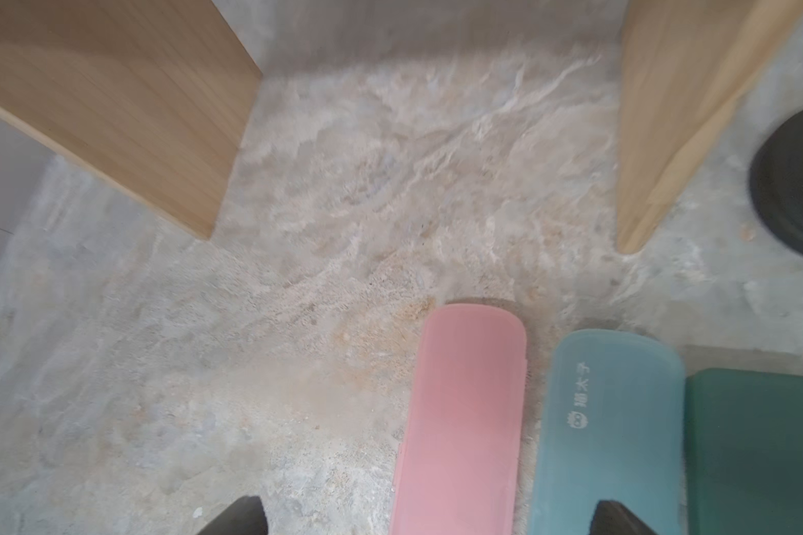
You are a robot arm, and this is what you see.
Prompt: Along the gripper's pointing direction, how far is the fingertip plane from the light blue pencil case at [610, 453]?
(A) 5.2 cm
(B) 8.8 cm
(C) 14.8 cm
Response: B

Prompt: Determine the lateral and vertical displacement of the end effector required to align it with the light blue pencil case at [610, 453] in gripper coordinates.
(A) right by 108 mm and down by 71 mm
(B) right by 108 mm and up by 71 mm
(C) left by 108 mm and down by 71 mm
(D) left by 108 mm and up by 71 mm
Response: A

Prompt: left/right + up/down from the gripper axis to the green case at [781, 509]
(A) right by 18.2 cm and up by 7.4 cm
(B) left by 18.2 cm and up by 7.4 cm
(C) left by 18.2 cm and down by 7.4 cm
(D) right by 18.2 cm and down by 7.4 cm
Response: D

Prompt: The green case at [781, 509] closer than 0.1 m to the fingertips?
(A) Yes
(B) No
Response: B

